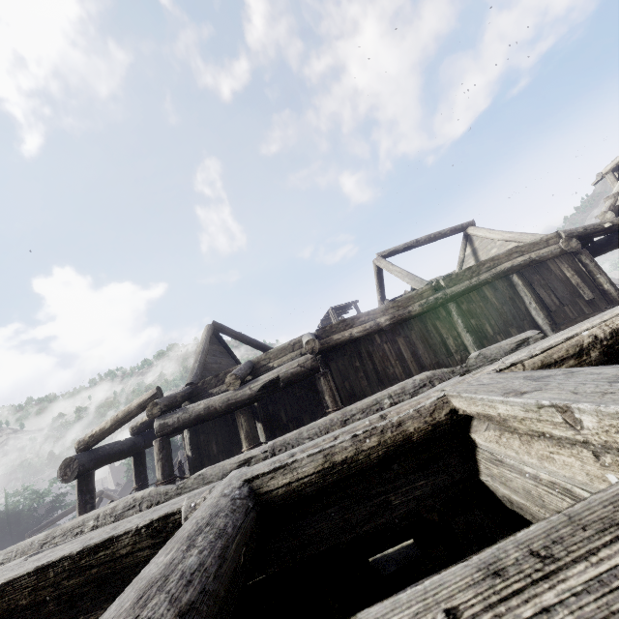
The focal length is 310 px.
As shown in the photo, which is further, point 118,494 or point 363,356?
point 118,494

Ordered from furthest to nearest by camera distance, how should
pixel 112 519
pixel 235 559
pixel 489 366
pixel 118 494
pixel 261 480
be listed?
pixel 118 494, pixel 112 519, pixel 489 366, pixel 261 480, pixel 235 559

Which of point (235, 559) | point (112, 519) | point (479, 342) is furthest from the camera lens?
point (479, 342)

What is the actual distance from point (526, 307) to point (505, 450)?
402 inches

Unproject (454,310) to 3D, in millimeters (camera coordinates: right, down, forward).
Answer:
(4778, 48, 10227)

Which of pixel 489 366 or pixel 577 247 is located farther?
pixel 577 247

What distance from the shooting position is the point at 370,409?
14.5ft

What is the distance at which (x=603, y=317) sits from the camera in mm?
2598

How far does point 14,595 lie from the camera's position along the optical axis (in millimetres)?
2203

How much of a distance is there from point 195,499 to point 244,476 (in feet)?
1.25

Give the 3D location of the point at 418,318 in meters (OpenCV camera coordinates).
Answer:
(3.65, 0.31, 10.39)

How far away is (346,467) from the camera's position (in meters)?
2.25

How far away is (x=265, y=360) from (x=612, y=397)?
31.9 ft

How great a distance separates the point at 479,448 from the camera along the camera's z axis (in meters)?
2.23

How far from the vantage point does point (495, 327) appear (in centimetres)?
1006

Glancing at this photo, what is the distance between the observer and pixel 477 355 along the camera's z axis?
4.63 m

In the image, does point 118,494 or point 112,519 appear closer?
point 112,519

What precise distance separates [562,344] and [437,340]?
7.96 metres

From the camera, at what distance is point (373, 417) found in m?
2.48

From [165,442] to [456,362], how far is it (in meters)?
8.77

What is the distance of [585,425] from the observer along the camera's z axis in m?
1.23

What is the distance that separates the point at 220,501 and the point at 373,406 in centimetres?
295

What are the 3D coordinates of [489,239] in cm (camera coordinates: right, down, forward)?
(824, -320, 1414)
